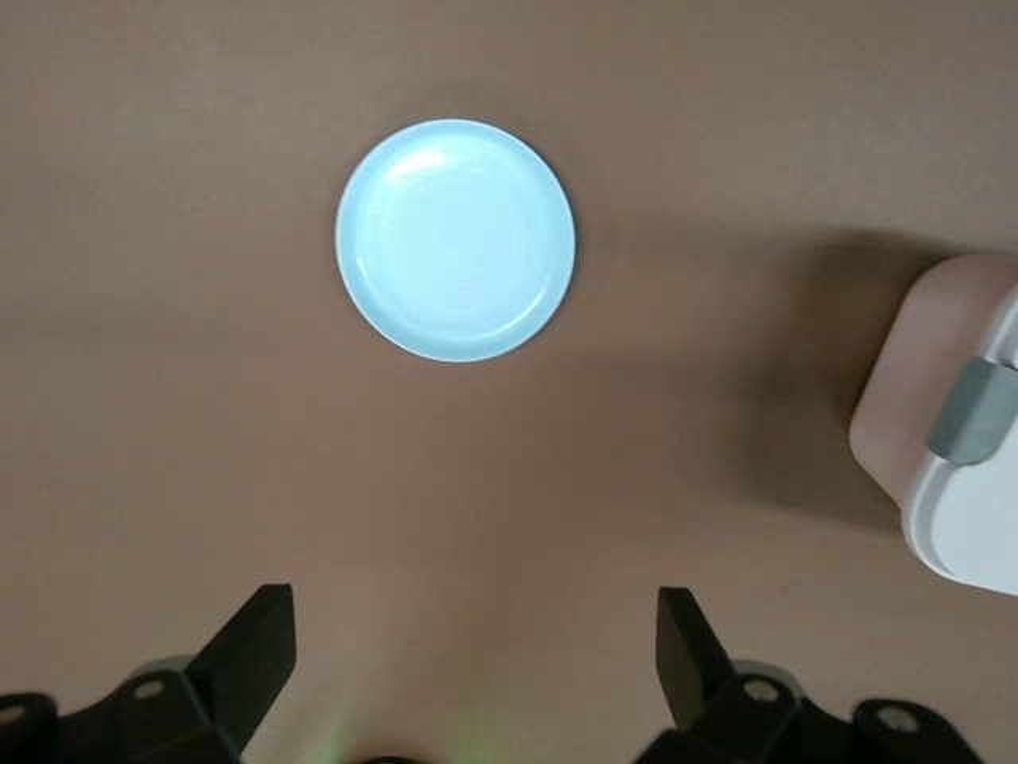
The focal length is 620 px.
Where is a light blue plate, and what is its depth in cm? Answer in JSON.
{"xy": [457, 239], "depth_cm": 49.4}
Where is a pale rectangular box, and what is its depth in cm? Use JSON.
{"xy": [955, 432], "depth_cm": 38.1}
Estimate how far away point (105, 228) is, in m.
0.496
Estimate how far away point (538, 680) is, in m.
0.640
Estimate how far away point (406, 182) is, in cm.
48.0
